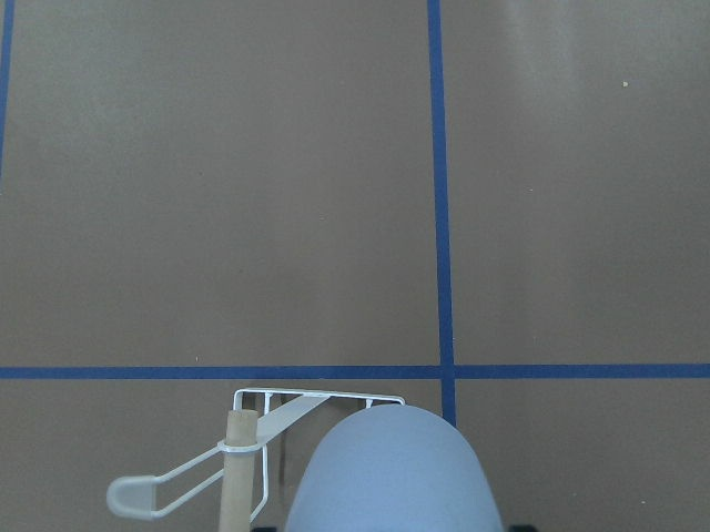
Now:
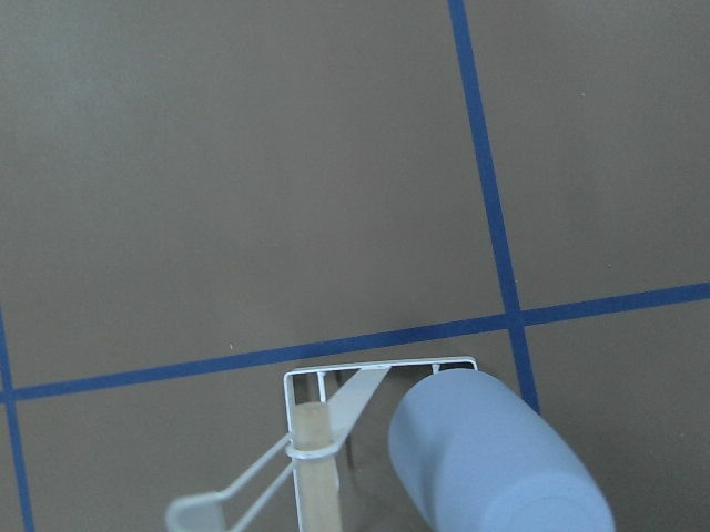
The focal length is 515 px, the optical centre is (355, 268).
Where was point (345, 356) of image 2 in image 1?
[293, 382]
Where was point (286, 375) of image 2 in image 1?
[238, 391]
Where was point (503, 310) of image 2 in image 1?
[438, 362]
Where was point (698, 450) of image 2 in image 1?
[588, 511]
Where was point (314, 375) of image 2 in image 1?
[262, 395]
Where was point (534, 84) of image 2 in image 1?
[490, 174]
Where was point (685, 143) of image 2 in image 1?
[608, 243]
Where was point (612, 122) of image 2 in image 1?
[551, 216]
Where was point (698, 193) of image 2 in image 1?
[614, 286]
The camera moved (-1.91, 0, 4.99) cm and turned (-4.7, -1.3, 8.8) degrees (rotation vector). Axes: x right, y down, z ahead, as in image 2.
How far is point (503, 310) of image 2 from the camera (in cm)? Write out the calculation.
Same point in image 1: (438, 362)
Lens distortion: small
With the camera's turn undone = (438, 362) rotated by (4.7, 1.3, -8.8) degrees = (459, 305)
Disparity in x = 459 - 503 = -44 px
Pixels from centre = 459 - 355 = 104 px
Depth = (focal length · move right - pixels from centre · move ahead) / disparity = (515 · (-1.91) - 104 · 4.99) / (-44) = (-983.65 - 518.96) / (-44) = -1502.61 / (-44) = 34.2 cm
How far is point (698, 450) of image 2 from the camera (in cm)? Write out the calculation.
Same point in image 1: (588, 511)
Lens distortion: small
With the camera's turn undone = (588, 511) rotated by (4.7, 1.3, -8.8) degrees = (625, 426)
Disparity in x = 625 - 698 = -73 px
Pixels from centre = 625 - 355 = 270 px
Depth = (focal length · move right - pixels from centre · move ahead) / disparity = (515 · (-1.91) - 270 · 4.99) / (-73) = (-983.65 - 1347.3) / (-73) = -2330.95 / (-73) = 31.9 cm
